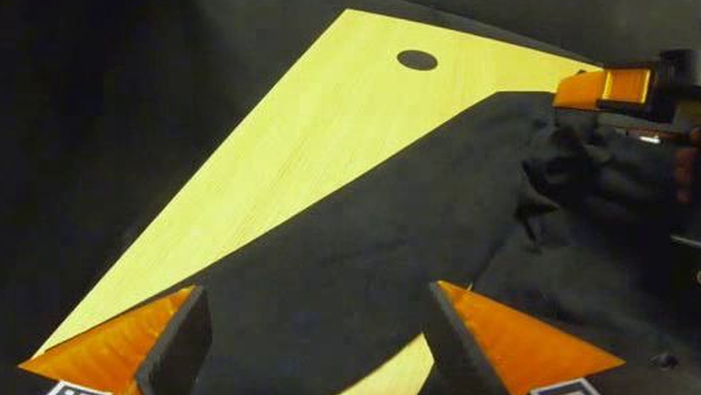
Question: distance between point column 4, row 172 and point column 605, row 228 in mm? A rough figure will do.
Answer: 630 mm

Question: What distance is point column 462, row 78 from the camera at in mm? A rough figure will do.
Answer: 467 mm

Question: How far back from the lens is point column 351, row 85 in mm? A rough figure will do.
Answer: 433 mm

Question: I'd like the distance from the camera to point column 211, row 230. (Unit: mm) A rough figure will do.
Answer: 287 mm

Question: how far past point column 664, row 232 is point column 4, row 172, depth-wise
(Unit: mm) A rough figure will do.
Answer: 122 mm

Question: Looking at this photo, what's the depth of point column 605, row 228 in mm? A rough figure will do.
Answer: 294 mm

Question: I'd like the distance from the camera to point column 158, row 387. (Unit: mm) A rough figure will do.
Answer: 91 mm

